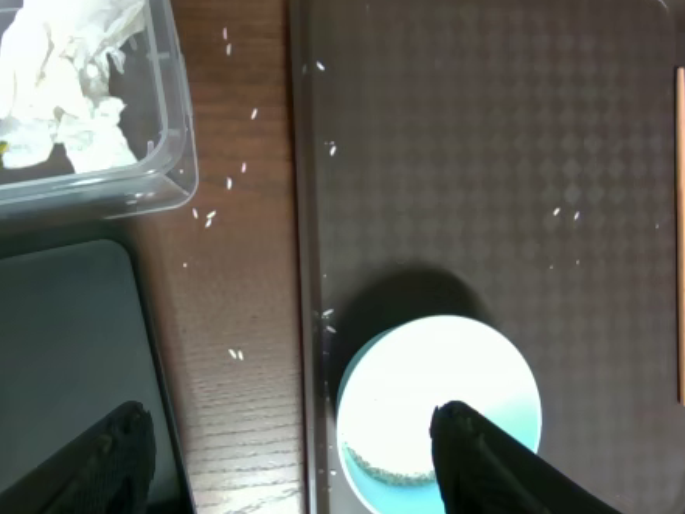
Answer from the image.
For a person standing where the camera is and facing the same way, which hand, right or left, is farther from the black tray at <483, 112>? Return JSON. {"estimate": "left"}
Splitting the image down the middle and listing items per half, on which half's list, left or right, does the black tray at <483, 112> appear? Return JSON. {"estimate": "right"}
